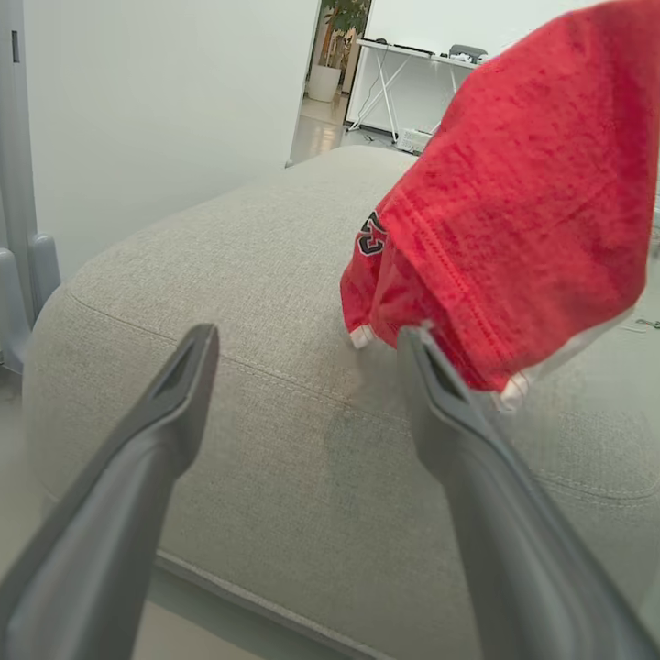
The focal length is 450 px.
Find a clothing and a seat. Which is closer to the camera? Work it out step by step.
Clothing: pixel (513, 203), depth ≈ 20.0 cm
Seat: pixel (258, 274), depth ≈ 39.3 cm
Compare the depths: 20.0 < 39.3
Closer to the camera: clothing
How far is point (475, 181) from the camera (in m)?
0.201
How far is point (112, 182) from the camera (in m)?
0.730
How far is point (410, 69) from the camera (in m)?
3.237
